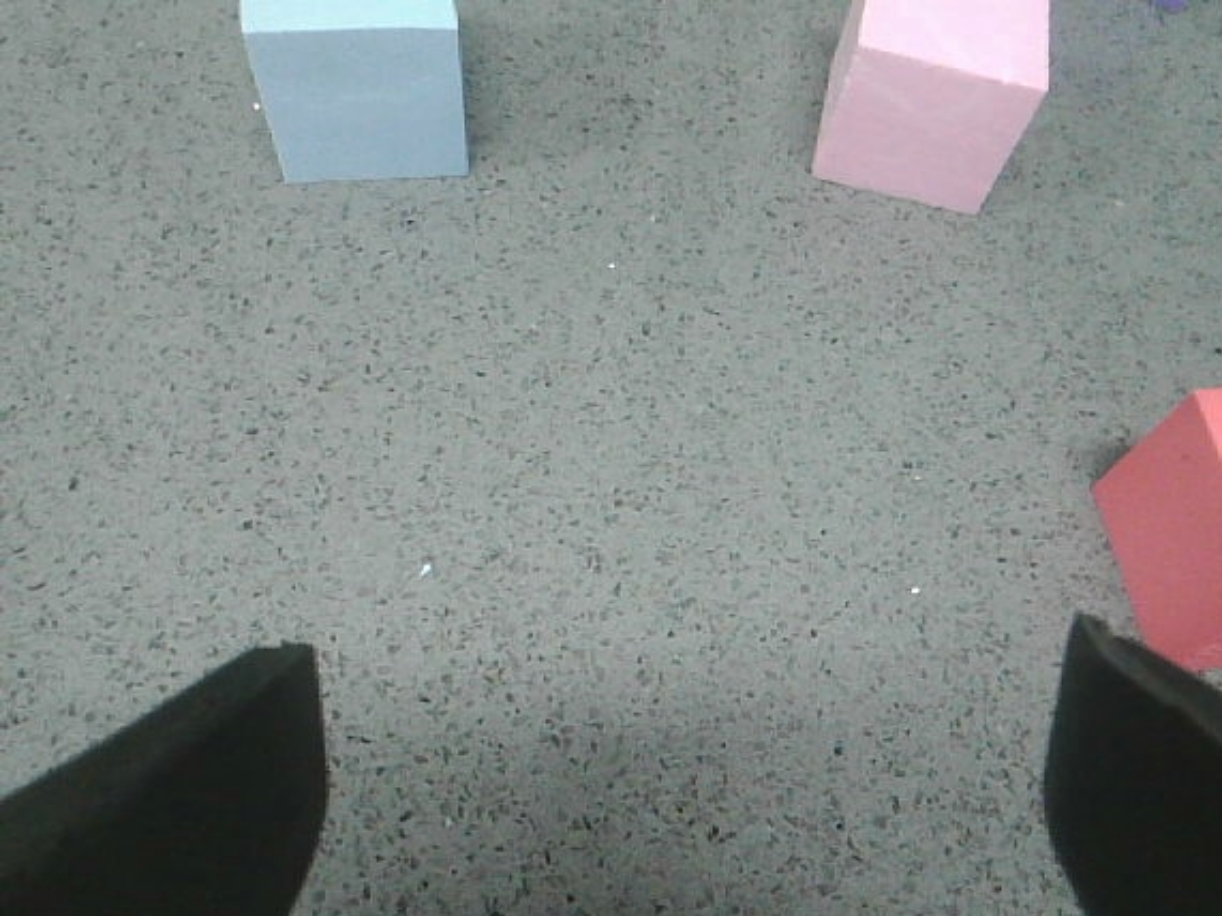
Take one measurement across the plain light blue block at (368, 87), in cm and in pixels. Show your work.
True size ≈ 5.9 cm
Opposite edges: (259, 91), (460, 85)
Size in pixels = √((460 − 259)² + (91 − 85)²) = 201 px
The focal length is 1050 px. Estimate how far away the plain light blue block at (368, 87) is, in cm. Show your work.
Depth = focal length × true size ÷ size in pixels = 1050 × 5.9 ÷ 201 = 30.8 cm
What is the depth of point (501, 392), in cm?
32.3
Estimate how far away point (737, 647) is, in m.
0.29
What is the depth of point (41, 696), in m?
0.27
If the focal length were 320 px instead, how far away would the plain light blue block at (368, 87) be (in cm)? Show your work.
Depth = focal length × true size ÷ size in pixels = 320 × 5.9 ÷ 201 = 9.4 cm
